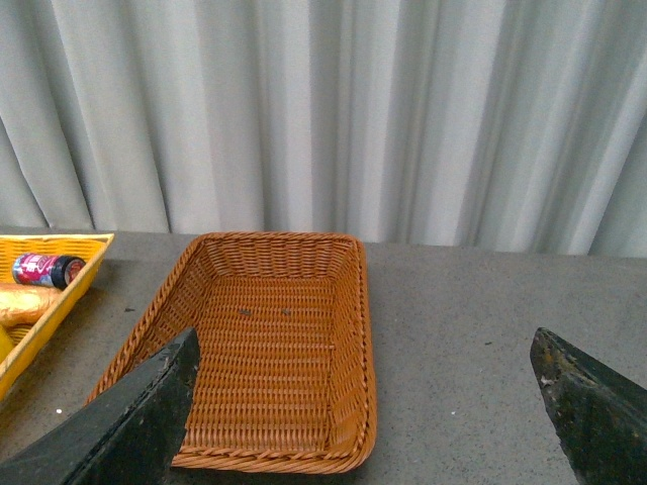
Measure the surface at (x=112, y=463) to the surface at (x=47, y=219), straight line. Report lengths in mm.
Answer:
About 817 mm
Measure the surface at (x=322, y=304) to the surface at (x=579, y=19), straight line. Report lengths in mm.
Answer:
About 503 mm
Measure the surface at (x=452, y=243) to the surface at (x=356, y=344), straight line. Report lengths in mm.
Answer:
About 370 mm
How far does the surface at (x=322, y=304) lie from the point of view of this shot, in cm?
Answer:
About 53.3 cm
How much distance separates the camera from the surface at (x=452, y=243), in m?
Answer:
About 0.707 m
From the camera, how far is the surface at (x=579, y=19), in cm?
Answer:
About 52.2 cm
